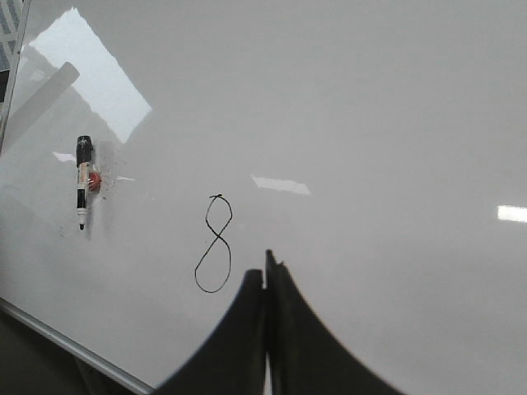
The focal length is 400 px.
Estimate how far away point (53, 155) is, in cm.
68.5
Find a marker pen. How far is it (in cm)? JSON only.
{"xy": [85, 147], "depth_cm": 60.2}
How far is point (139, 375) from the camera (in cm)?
53.4
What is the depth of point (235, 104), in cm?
48.5
